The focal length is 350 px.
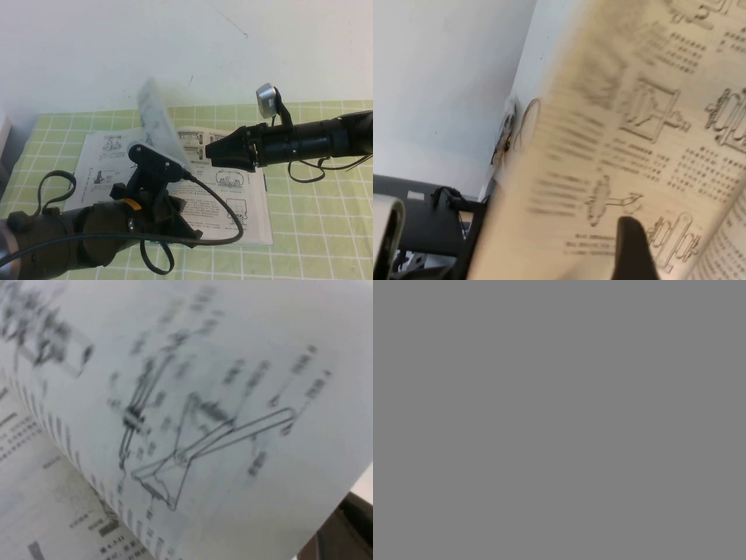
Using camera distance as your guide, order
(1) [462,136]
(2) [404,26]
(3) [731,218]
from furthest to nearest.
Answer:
1. (1) [462,136]
2. (2) [404,26]
3. (3) [731,218]

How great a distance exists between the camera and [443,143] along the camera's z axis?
70.0 cm

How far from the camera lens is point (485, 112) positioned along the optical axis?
697mm

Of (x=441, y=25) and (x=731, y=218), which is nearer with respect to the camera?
(x=731, y=218)

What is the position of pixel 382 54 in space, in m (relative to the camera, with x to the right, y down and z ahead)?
(-0.302, -0.146, 0.613)

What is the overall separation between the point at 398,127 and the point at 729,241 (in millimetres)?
612

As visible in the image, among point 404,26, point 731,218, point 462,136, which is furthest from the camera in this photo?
point 462,136

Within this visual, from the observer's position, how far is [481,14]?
62.6 cm

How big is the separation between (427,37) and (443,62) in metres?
0.047

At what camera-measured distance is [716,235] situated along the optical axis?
226 millimetres

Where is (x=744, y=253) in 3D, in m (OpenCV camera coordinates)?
(0.106, 0.065, 0.203)

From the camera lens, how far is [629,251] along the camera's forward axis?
0.305 ft

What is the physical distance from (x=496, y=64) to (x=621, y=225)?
60.1 centimetres

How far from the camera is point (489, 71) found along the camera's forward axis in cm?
67.1

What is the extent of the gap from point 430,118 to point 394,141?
79mm

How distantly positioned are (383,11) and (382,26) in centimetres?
2.4

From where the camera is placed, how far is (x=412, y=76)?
0.642 metres

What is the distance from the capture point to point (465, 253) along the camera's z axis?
0.247m

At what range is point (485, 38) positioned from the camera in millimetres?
645

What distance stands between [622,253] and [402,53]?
0.629m

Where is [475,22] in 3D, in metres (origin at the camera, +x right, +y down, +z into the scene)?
(-0.147, -0.204, 0.630)

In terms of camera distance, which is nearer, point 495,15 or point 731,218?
point 731,218
